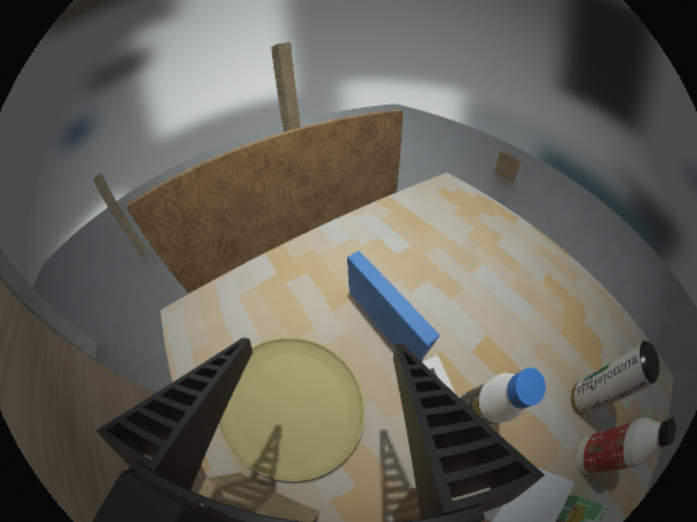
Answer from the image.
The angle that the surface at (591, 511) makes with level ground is 0°.
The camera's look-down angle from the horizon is 48°.
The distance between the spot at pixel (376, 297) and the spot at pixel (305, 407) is 6 inches.
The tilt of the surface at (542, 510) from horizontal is 0°.
